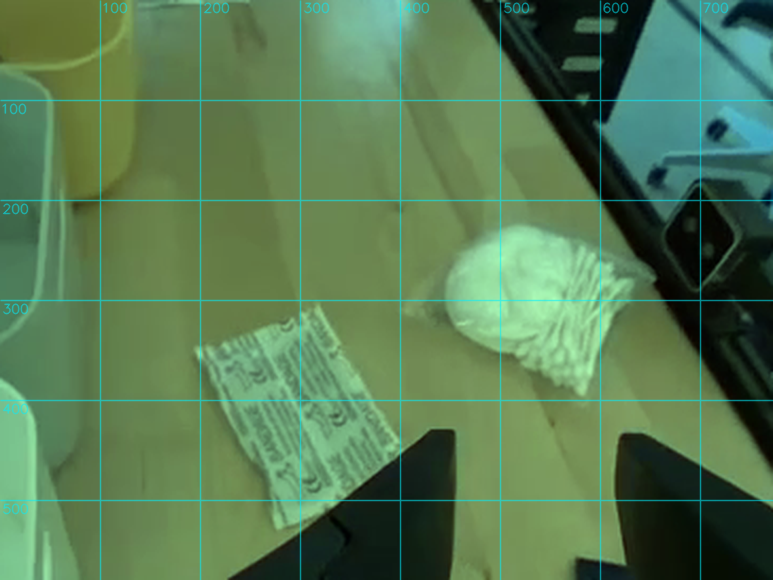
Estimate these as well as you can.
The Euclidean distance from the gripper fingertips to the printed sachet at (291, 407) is 188 mm.
